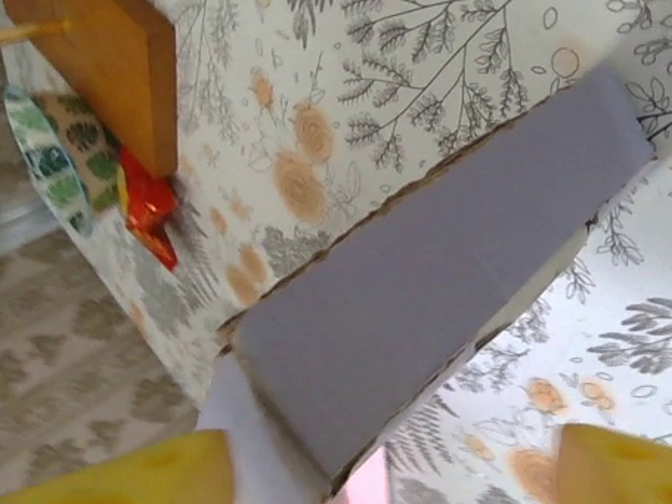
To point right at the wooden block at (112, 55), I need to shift 17.0 cm left and 2.3 cm up.
